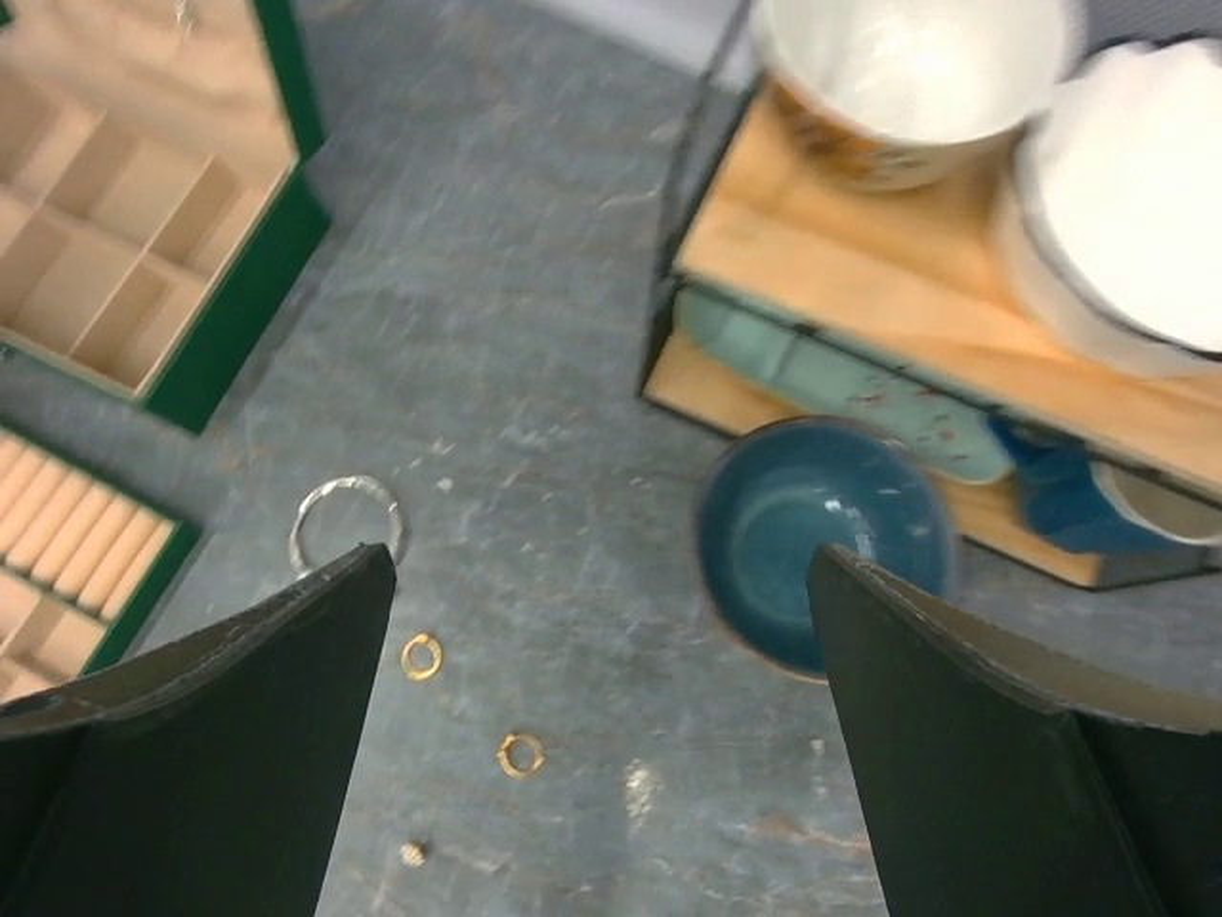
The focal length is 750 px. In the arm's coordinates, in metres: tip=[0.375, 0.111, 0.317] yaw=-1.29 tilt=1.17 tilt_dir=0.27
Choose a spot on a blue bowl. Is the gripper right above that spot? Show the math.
Blue bowl: pixel (799, 486)
Going straight down, the gripper lands at: (598, 651)
Error right in the image ≈ 0.119 m
Error up in the image ≈ 0.092 m
Image right, in the arm's axes = (cos(yaw), sin(yaw)) = (cos(-1.29), sin(-1.29)) = (0.277, -0.961)
Image up, in the arm's axes = (-sin(yaw), cos(yaw)) = (0.961, 0.277)
Move = error right * image right + error up * image up = 0.119 * (0.277, -0.961) + 0.092 * (0.961, 0.277) = (0.121, -0.089) m
Goal = tip + move = (0.375, 0.111) + (0.121, -0.089) = (0.496, 0.022) m
Distance to move = sqrt(0.121^2 + (-0.089)^2) = 0.150 m
Lined up (within 0.02 m)? 0.150 >= 0.02, so no
